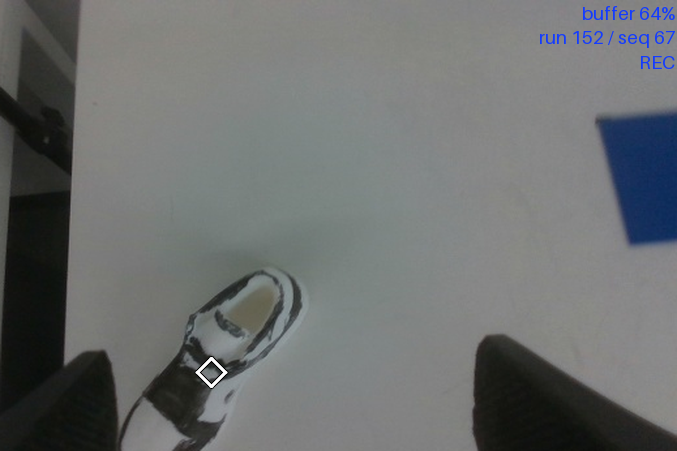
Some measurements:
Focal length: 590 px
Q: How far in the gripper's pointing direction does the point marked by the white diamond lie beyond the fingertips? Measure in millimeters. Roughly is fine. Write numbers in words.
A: one hundred ninety-one millimetres
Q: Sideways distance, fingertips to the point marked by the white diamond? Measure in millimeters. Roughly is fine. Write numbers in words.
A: forty-four millimetres left
